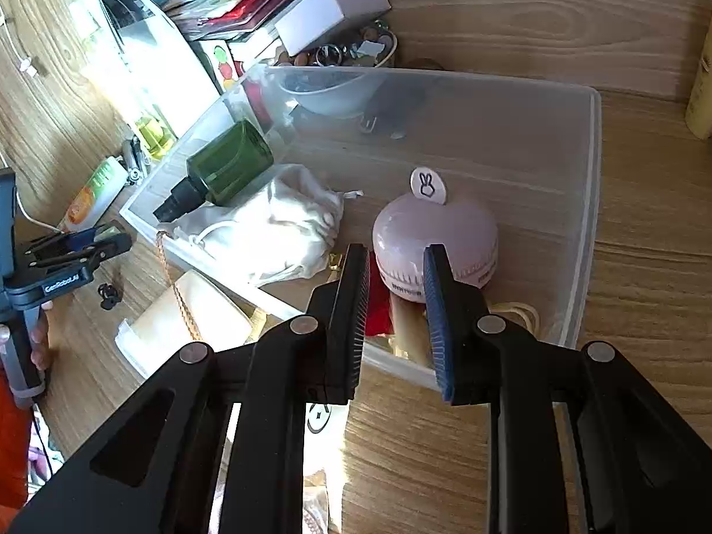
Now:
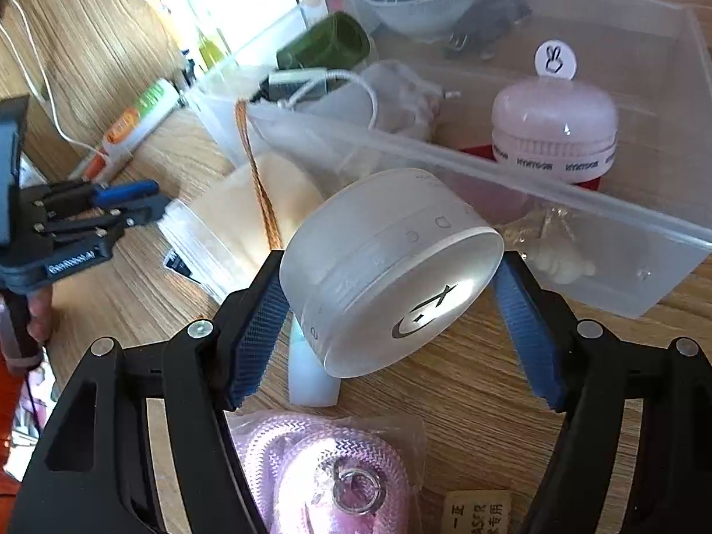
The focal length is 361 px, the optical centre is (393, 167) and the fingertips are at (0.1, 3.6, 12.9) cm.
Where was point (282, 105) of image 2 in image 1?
[192, 239]
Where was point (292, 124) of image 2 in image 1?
[202, 259]
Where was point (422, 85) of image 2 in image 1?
[321, 195]
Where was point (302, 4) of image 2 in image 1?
[224, 93]
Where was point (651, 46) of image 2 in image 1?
[555, 126]
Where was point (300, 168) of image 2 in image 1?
[217, 290]
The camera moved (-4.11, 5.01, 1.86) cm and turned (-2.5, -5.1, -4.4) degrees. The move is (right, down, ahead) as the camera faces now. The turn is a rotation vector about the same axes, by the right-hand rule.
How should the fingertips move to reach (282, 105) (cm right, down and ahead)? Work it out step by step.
Match in image 1: (192, 239)
Lens distortion: too large to triangulate
Estimated depth ≈ 15.4 cm
Right of the camera ≈ -5.0 cm
Down from the camera ≈ -2.8 cm
Offset = (right, down, depth) - fingertips = (-5.0, -2.8, 15.4) - (0.1, 3.6, 12.9) = (-5.1, -6.4, 2.5) cm
Is that point where the fingertips would close? no
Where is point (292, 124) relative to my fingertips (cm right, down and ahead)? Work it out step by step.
Match in image 1: (202, 259)
Lens distortion: too large to triangulate
Estimated depth ≈ 14.0 cm
Right of the camera ≈ -4.1 cm
Down from the camera ≈ -1.7 cm
Offset = (right, down, depth) - fingertips = (-4.1, -1.7, 14.0) - (0.1, 3.6, 12.9) = (-4.2, -5.3, 1.1) cm
Is that point where the fingertips would close? no
